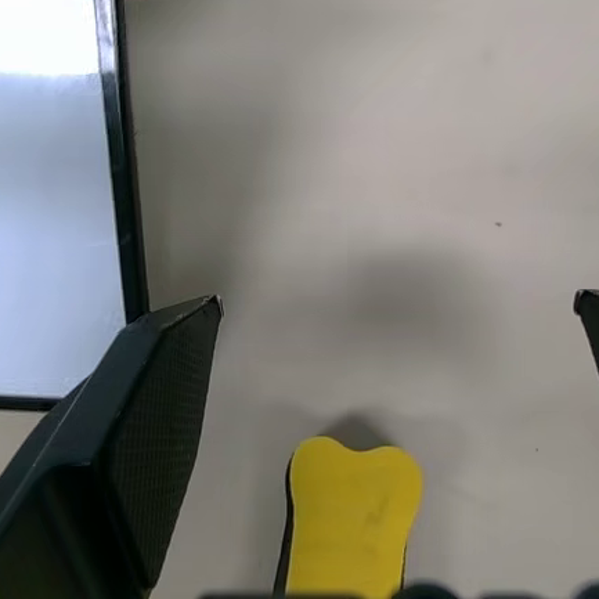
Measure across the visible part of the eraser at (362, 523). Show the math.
Actual span: about 3.3 cm
Edges: (286, 515), (411, 529)
Span in the image = sqrt((411 - 286)^2 + (529 - 515)^2) = 126 px
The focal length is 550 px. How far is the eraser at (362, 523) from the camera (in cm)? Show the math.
Depth = focal length * actual span / span in the image = 550 * 3.3 / 126 = 14.4 cm
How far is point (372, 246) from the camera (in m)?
0.16
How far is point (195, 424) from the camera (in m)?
0.09
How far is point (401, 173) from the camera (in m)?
0.16
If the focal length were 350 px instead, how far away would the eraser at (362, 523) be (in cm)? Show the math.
Depth = focal length * actual span / span in the image = 350 * 3.3 / 126 = 9.2 cm
